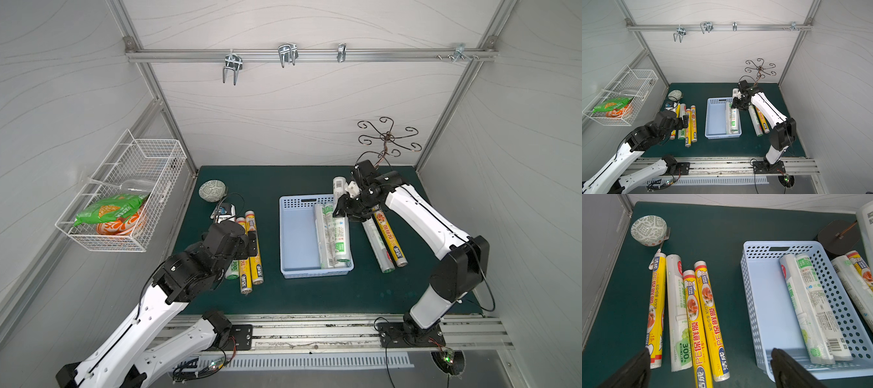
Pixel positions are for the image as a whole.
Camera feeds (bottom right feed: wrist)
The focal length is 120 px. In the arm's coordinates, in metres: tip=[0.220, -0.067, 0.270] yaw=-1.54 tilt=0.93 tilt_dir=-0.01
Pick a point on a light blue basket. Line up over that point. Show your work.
Light blue basket: pixel (773, 303)
Where the gripper would land: (708, 352)
Offset right in the picture ≈ 0.199 m
Offset up in the picture ≈ 0.126 m
Picture right, in the arm's axes = (cos(yaw), sin(yaw)) = (cos(-1.54), sin(-1.54)) = (0.031, -1.000)
Picture up, in the arm's axes = (-sin(yaw), cos(yaw)) = (1.000, 0.031)
Move = offset right × picture right + offset up × picture up = 0.199 × (0.031, -1.000) + 0.126 × (1.000, 0.031) = (0.132, -0.195) m
New position = tip + move = (0.220, -0.067) + (0.132, -0.195) = (0.352, -0.262) m
Distance to move = √(0.132² + (-0.195)²) = 0.235 m
Lined up to begin with (within 0.02 m)? 0.235 ≥ 0.02, so no
